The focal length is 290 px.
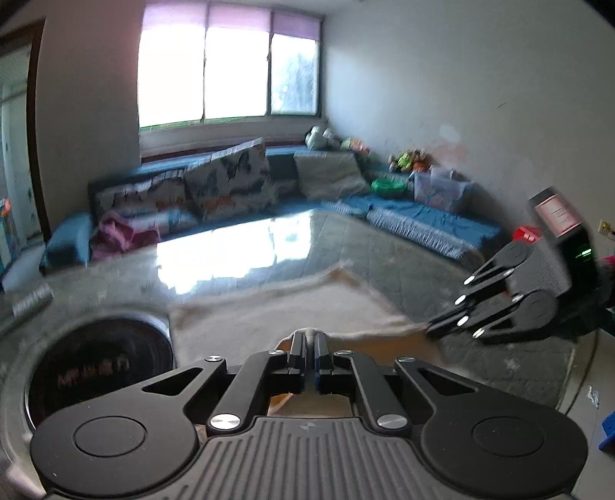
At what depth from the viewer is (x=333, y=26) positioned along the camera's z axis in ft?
7.69

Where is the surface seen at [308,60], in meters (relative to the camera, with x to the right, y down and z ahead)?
(0.007, -2.424, 2.657)

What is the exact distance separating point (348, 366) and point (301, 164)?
225.2 cm

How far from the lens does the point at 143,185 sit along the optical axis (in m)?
1.55

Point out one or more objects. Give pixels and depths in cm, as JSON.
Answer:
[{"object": "round dark inset", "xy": [96, 369], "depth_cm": 27.0}, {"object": "cream garment", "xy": [268, 319], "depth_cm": 36.2}]

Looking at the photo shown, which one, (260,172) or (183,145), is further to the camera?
(183,145)

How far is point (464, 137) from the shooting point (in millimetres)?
1805

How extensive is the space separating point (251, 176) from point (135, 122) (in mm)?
950

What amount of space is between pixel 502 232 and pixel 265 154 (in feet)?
5.90

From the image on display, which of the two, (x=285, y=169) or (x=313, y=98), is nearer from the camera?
(x=285, y=169)

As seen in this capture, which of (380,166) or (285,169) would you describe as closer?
(285,169)

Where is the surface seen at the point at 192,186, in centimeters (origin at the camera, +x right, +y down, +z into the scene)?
(-75.9, -55.5, 172.1)

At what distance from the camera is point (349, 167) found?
7.692ft

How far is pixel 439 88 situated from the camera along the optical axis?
180.1cm

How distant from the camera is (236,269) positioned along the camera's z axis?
493 mm

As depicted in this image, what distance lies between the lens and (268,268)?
1.623 ft

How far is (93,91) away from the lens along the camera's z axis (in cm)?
119.6

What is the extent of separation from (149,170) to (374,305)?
1.83 meters
